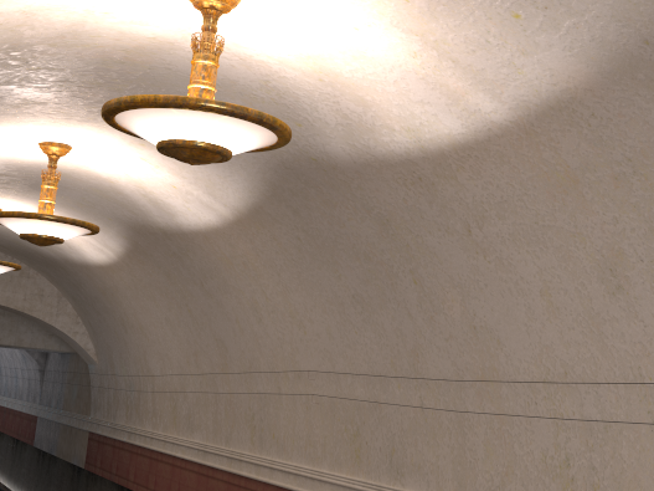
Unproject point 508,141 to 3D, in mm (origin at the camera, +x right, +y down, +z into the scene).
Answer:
(1047, -602, 6299)

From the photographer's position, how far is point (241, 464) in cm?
1286

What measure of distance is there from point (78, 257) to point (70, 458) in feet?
22.3

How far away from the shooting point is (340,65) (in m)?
6.61

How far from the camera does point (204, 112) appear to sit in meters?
5.48

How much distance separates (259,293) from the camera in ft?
37.5

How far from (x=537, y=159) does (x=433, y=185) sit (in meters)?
1.20

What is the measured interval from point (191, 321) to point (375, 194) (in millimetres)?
6455

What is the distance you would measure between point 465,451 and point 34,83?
4176 mm

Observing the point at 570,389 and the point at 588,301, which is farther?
the point at 570,389

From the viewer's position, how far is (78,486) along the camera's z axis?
69.5ft

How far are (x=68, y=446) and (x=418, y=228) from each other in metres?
15.9

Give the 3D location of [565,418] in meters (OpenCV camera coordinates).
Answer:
(1.55, 1.12, 7.13)

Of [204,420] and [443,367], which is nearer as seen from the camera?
[443,367]

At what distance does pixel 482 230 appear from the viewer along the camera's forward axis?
7.22 metres

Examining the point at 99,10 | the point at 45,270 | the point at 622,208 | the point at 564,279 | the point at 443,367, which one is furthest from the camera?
the point at 45,270

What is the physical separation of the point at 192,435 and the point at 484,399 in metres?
7.44

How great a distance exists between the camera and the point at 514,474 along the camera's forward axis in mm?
7705

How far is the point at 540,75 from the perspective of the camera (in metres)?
5.59

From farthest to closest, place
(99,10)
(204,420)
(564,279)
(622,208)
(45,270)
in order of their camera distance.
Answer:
(45,270) > (204,420) > (564,279) > (99,10) > (622,208)

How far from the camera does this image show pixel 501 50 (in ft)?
18.4

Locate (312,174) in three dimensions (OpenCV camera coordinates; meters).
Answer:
(-0.11, -0.55, 8.51)

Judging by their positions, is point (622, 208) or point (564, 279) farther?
point (564, 279)
